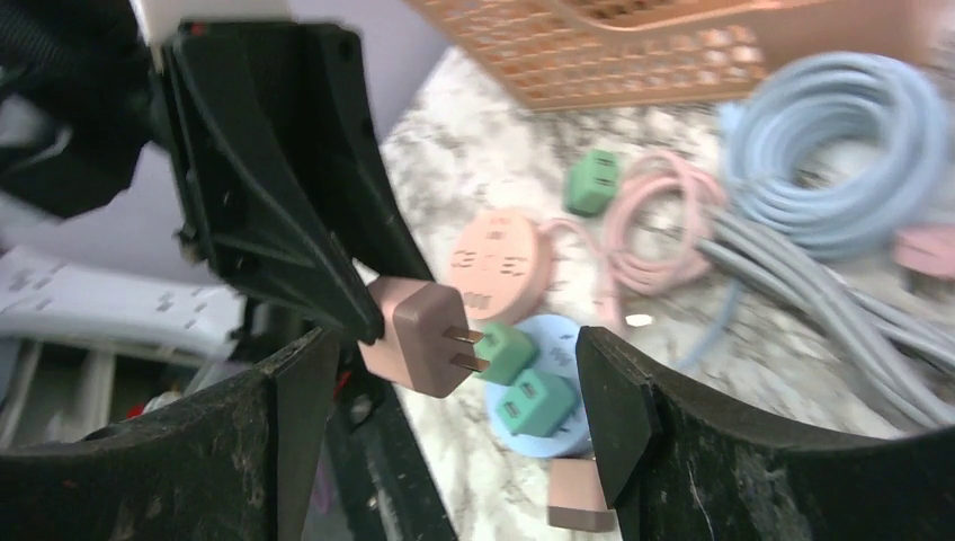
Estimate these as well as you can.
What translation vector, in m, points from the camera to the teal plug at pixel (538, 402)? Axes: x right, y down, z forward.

[0.037, 0.083, 0.313]

